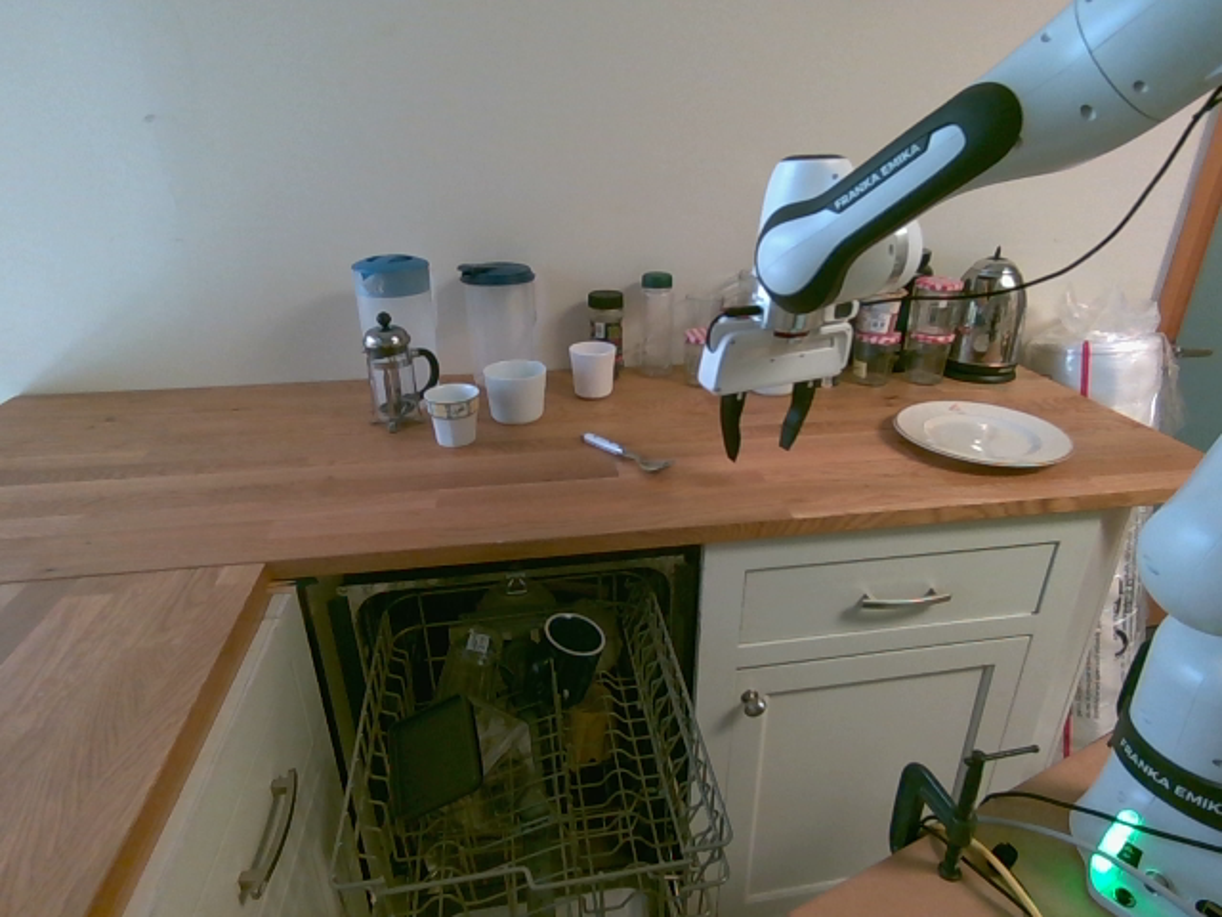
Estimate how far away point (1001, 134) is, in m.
0.557
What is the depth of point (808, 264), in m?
0.680
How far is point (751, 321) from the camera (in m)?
0.853
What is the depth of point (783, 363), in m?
0.885
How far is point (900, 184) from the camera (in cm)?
61.2
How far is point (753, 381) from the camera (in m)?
0.875
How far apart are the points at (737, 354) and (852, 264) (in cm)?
19.2
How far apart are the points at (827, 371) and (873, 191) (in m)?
0.320
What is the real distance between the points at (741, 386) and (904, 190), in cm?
30.5
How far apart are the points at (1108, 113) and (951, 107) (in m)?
0.103
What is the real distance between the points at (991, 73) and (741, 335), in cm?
33.8
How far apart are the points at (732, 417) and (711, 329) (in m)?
0.120
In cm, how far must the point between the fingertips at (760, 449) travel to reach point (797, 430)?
5.1
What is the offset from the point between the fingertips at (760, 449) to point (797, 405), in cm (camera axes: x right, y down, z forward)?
4.2, -5.4, -1.5
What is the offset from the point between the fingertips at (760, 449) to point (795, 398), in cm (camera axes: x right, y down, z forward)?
4.0, -6.3, -1.4
